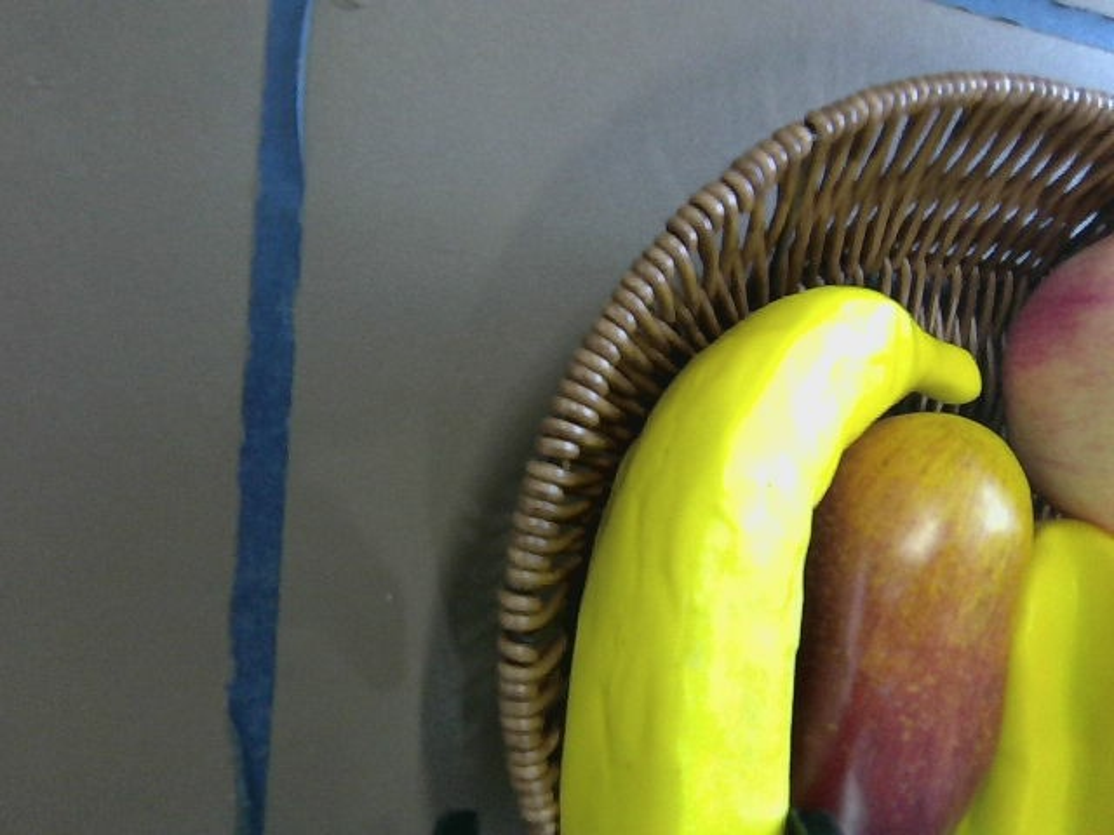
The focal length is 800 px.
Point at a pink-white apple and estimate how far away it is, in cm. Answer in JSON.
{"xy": [1057, 366], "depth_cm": 19.0}
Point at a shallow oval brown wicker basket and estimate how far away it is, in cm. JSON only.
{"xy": [937, 190], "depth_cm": 18.9}
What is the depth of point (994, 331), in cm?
21.8
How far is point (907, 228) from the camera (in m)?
0.196
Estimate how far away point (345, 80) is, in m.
0.173
